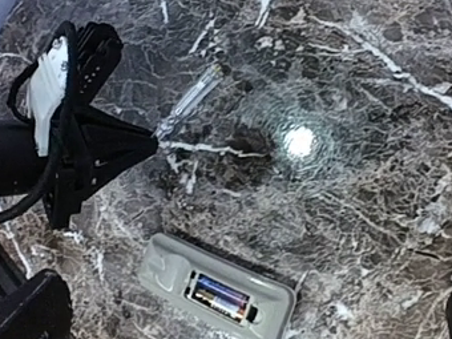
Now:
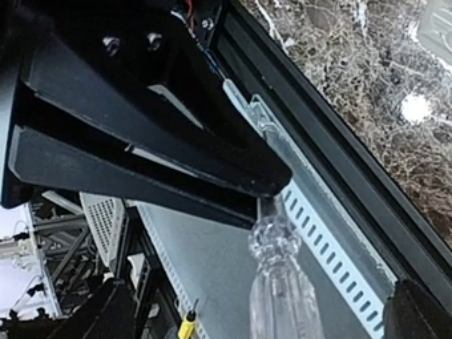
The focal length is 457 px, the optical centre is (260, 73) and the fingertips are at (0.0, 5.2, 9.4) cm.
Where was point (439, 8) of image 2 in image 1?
[153, 256]
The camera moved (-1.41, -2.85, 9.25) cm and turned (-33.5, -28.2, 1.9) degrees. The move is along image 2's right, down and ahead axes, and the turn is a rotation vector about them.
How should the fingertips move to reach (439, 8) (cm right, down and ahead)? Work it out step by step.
In image 1: (153, 256)
Lens distortion: too large to triangulate
Depth by eye ≈ 26.1 cm
Right of the camera ≈ 10.9 cm
Down from the camera ≈ -3.9 cm
Offset = (right, down, depth) − fingertips = (10.9, -3.9, 26.1) − (0.0, 5.2, 9.4) = (10.9, -9.1, 16.7) cm
If I closed now, would that point be between the fingertips? no
